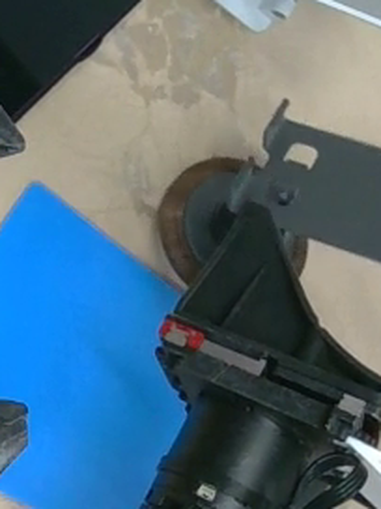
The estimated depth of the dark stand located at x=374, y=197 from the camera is 40.0 cm.
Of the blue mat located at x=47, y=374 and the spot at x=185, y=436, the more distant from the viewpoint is the blue mat located at x=47, y=374.
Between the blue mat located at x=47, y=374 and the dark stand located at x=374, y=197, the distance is 20.8 cm.
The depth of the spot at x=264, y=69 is 50.4 cm.
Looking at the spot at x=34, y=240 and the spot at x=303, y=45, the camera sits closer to the spot at x=34, y=240.
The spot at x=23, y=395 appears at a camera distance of 45.7 cm.
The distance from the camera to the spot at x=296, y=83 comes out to 52.1 cm.
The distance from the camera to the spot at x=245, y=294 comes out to 36.8 cm.
